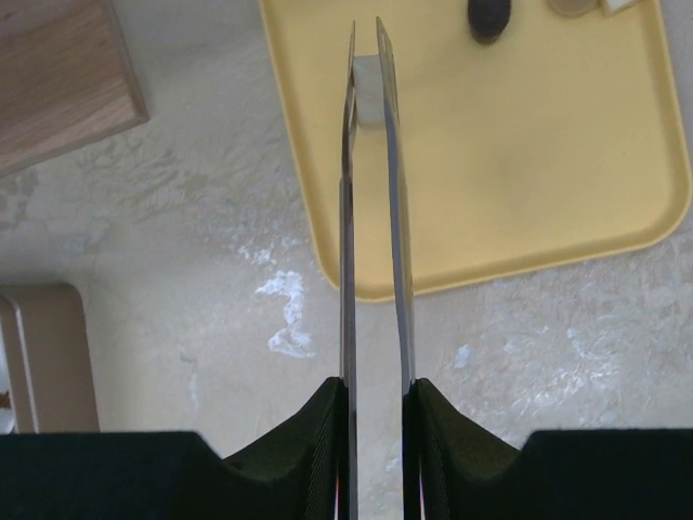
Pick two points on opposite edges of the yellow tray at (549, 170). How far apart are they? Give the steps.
Real size ≈ 22.4 cm
Edges: (295, 155), (674, 83)
Size in pixels = √((674 - 295)² + (155 - 83)²) = 386 px
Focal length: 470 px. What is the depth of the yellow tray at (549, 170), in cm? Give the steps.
Depth = focal length · real size / size in pixels = 470 · 22.4 / 386 = 27.3 cm
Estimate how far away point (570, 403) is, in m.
0.294
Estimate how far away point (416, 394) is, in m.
0.123
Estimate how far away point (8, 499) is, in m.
0.030
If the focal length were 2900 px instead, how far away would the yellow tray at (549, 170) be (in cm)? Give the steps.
Depth = focal length · real size / size in pixels = 2900 · 22.4 / 386 = 168.3 cm
